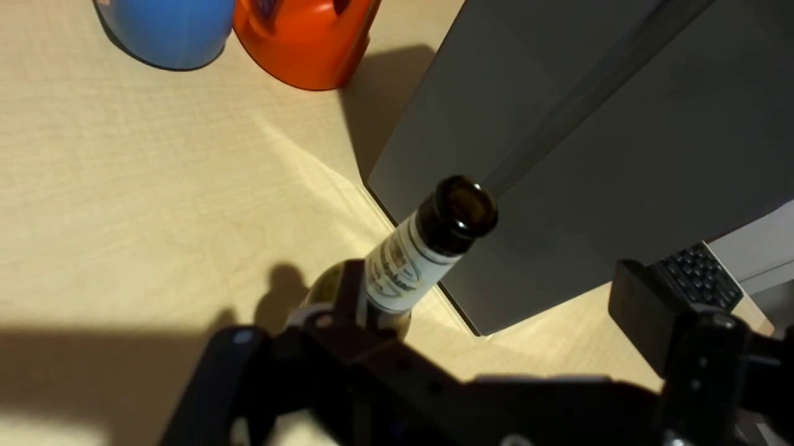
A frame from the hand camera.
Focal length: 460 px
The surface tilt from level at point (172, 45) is 84°.
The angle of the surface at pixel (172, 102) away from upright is 90°.
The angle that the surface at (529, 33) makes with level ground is 89°.
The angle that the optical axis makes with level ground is 50°.
